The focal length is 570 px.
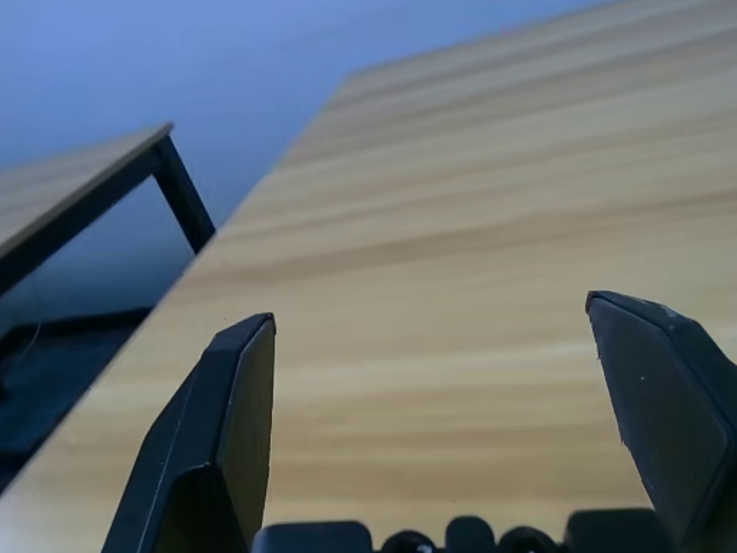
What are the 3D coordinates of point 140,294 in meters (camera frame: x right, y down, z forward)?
(-0.709, 0.056, 1.743)

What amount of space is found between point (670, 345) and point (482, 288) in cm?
24.0

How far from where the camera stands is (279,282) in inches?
16.38

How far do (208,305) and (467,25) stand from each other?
31.46 inches

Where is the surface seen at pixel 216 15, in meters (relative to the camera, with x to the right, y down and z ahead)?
(-0.302, -0.519, 1.130)

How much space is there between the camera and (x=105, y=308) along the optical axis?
5.969 ft

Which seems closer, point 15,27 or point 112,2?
point 112,2

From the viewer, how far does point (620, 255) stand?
1.040 feet

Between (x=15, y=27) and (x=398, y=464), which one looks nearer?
(x=398, y=464)

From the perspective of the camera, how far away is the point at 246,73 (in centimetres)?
118.7

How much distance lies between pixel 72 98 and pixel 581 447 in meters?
1.464

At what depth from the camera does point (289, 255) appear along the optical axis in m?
0.449

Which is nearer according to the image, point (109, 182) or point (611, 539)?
point (611, 539)

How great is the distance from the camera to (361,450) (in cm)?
25.6

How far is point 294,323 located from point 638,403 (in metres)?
0.282

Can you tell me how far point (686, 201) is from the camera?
0.342 metres

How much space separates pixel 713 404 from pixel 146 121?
142.2 cm

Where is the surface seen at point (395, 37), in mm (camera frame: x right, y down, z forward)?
(50, -441, 1057)

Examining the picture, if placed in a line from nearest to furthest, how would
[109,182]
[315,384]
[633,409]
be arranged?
[633,409] < [315,384] < [109,182]

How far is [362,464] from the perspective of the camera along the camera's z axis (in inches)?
9.77

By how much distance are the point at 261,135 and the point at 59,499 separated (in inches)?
41.91

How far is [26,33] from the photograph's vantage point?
1.277 m

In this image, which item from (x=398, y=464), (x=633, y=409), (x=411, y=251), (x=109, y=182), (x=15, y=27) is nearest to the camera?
(x=633, y=409)
